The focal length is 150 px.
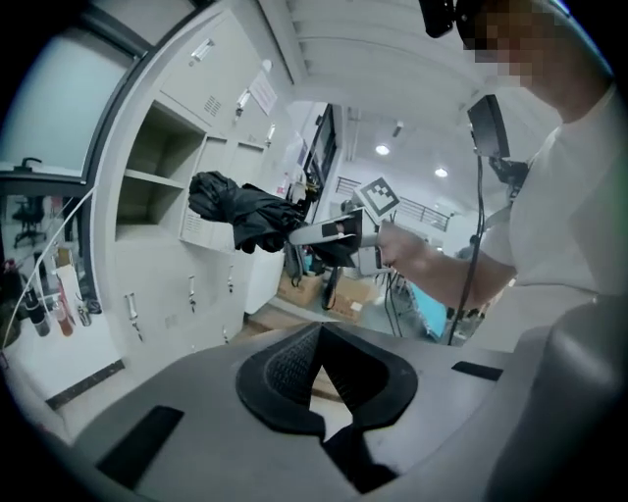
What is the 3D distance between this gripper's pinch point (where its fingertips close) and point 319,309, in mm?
1646

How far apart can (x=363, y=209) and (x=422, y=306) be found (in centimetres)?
176.7

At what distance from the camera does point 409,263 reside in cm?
24.3

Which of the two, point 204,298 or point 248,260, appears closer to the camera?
point 204,298

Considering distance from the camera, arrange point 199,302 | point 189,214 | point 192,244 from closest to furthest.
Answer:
point 189,214, point 192,244, point 199,302

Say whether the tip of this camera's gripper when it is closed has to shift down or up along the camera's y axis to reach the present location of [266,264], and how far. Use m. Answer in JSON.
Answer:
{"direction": "down", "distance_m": 0.065}

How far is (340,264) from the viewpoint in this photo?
0.279 m

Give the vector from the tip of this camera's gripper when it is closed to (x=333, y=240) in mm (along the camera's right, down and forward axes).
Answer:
(22, -70, 137)

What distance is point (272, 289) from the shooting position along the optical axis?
1.500 metres

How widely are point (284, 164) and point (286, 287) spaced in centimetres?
123.5

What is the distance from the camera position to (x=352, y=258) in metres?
0.246

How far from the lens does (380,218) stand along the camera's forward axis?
0.691 ft

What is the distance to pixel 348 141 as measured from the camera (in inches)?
184.76

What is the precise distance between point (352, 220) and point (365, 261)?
72mm

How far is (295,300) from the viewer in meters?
1.600

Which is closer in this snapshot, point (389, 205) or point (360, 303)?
point (389, 205)

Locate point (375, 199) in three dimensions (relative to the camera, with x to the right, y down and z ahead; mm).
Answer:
(92, -78, 212)

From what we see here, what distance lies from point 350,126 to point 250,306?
552.0 centimetres

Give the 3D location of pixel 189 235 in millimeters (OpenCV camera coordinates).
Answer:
(-490, -57, 476)

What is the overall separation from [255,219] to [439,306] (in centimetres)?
220.8

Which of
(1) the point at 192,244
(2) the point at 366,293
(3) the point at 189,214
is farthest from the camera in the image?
(2) the point at 366,293

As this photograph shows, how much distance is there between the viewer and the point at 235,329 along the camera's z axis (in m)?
1.059

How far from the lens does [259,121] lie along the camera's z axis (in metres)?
0.610

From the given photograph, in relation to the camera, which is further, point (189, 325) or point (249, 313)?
point (249, 313)

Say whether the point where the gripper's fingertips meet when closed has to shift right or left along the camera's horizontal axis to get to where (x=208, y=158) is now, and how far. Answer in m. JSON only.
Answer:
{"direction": "left", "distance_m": 0.411}

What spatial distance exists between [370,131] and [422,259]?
5.517 metres

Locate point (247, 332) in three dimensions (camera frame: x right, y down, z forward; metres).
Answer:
(-0.610, 0.746, 1.166)
